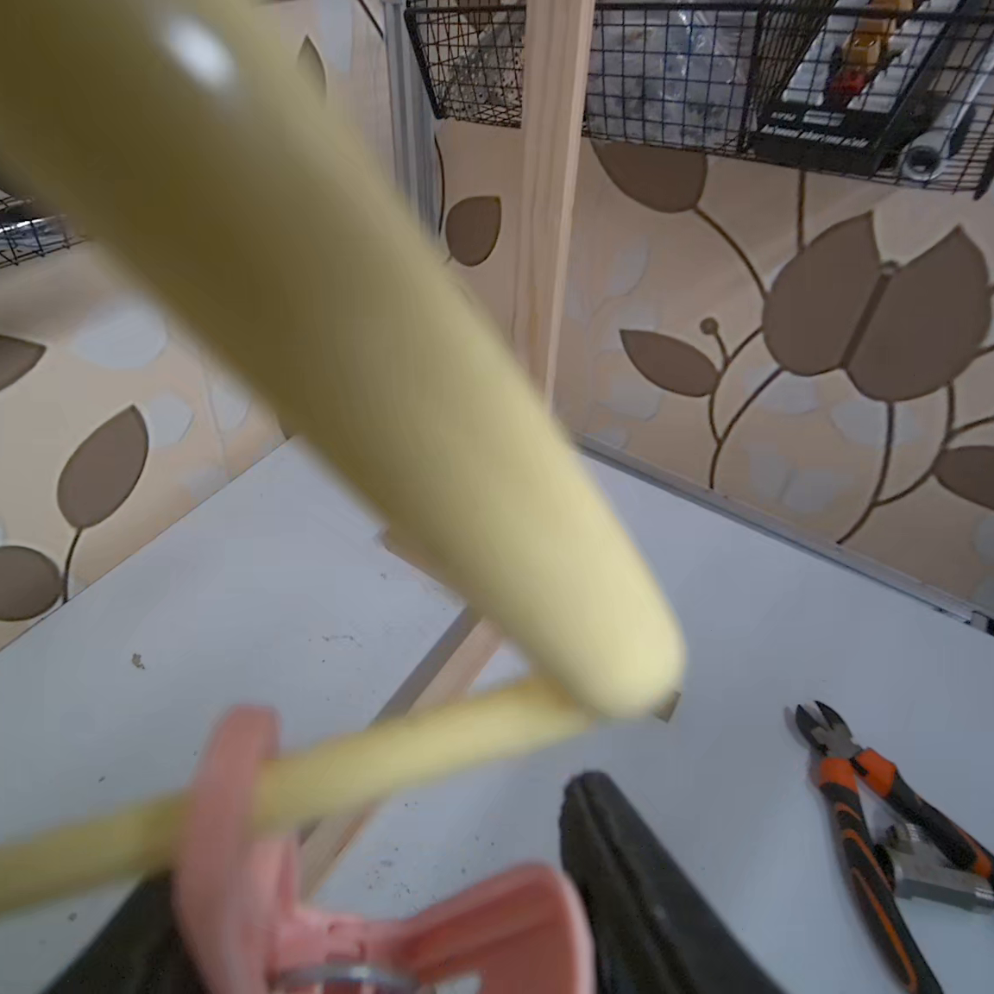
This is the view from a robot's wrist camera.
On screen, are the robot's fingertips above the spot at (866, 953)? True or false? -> True.
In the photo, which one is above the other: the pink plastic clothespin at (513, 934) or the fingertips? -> The fingertips.
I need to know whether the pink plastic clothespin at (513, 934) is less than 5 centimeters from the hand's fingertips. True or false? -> True.
